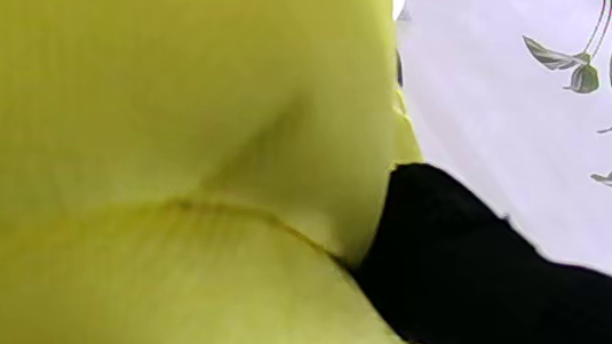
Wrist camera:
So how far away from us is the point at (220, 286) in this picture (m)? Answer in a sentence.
Looking through the camera, the point at (220, 286) is about 0.071m away.
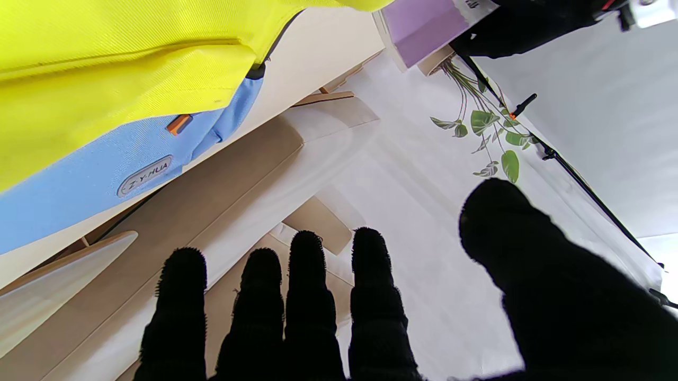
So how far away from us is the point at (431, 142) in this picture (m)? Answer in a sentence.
Looking through the camera, the point at (431, 142) is about 0.799m away.
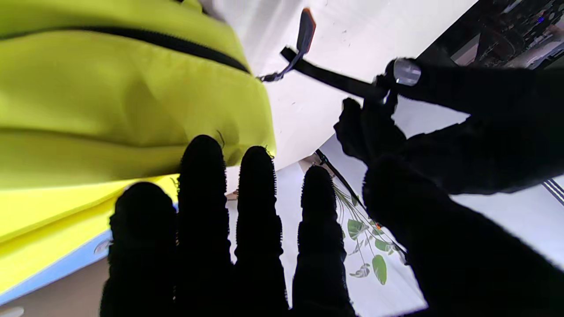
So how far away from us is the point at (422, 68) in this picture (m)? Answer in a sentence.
Looking through the camera, the point at (422, 68) is about 0.135m away.
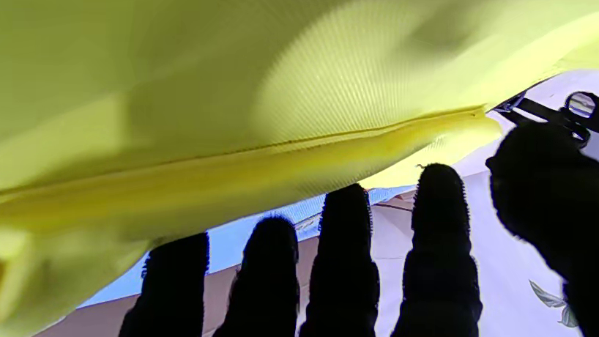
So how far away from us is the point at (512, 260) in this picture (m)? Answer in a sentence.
Looking through the camera, the point at (512, 260) is about 0.794m away.
